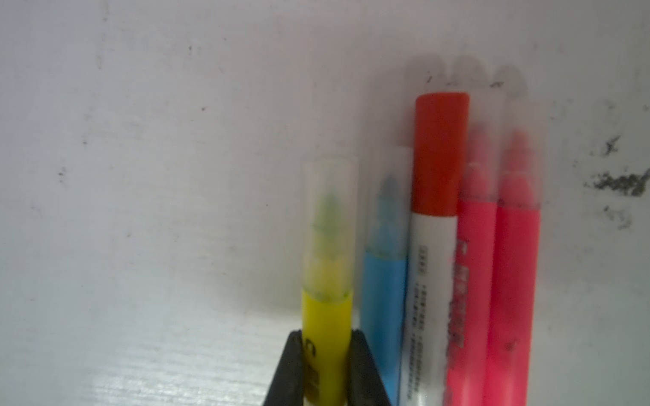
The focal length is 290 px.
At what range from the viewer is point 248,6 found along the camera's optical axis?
0.097 meters

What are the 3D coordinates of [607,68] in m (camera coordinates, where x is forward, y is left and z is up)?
(0.107, -0.109, 0.049)

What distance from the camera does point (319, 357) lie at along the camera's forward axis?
0.083 meters

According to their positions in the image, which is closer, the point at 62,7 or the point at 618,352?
the point at 62,7

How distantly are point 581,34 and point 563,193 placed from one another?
57 mm

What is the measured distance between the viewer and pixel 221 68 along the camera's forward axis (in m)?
0.099

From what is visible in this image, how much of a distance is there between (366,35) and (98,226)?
0.115 metres

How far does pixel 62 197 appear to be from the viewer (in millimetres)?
102

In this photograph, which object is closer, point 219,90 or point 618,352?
point 219,90

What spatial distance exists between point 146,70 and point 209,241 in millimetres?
61

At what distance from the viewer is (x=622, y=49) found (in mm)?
106

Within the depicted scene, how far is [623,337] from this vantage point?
122 millimetres

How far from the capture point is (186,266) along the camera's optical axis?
108 millimetres

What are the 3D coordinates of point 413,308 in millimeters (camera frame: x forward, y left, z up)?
(102, -31, -34)

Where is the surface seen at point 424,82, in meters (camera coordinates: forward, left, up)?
(0.104, -0.037, 0.042)

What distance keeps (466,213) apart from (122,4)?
13.6 centimetres

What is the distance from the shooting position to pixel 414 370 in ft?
0.342

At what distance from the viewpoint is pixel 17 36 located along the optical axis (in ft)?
0.308

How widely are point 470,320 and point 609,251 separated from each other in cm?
6.8

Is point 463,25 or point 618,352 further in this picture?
point 618,352

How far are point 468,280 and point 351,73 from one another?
8.0cm
